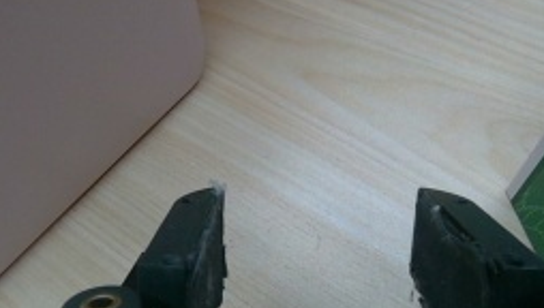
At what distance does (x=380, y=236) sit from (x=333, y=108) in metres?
0.058

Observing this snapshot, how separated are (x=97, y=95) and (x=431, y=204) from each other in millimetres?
115

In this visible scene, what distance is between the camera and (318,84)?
0.642ft

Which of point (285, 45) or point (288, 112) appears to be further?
point (285, 45)

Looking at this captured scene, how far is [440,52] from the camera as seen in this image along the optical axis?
201 mm

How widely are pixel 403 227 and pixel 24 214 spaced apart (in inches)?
4.97

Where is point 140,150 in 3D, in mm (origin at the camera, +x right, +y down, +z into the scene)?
(-51, -1, 183)

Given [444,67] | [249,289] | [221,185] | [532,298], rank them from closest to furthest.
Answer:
[532,298] < [249,289] < [221,185] < [444,67]

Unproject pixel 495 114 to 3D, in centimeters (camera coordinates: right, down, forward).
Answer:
(8.6, -1.5, 18.0)

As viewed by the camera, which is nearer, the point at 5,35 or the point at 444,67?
the point at 5,35

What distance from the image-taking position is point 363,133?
0.179 metres

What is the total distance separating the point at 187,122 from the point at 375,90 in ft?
0.253

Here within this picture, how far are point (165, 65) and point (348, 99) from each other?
0.072m

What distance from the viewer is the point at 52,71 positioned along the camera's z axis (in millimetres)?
139

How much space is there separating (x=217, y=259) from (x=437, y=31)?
0.163m

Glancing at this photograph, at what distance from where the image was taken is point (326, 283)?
146mm

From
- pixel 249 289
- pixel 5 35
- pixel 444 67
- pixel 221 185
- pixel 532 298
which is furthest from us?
pixel 444 67

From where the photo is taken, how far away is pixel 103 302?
6.9 cm

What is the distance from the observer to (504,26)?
0.681 ft

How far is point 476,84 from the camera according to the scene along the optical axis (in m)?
0.189

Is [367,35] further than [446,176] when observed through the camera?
Yes

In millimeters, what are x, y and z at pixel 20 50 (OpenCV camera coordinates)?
(-68, -28, 128)

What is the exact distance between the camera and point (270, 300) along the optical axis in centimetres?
14.5
